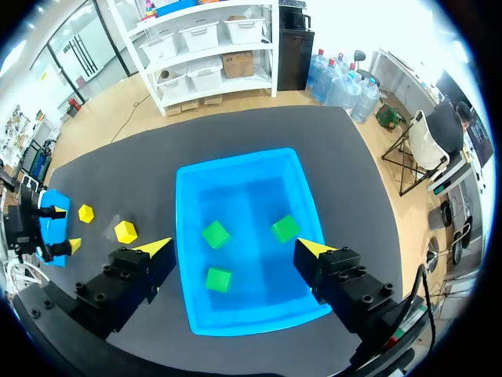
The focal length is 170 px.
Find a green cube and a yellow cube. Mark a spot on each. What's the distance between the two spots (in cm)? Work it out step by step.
Green cube: at (215, 233), depth ≈ 21.8 cm
Yellow cube: at (126, 233), depth ≈ 23.2 cm
Difference in the image plane ≈ 16.8 cm
Depth difference = 23.2 − 21.8 = 1.4 cm
Distance = √(difference in the image plane² + depth difference²) = √(16.8² + 1.4²) = 16.9 cm
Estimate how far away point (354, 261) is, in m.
0.06
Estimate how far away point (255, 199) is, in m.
0.27
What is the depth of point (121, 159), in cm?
34.4
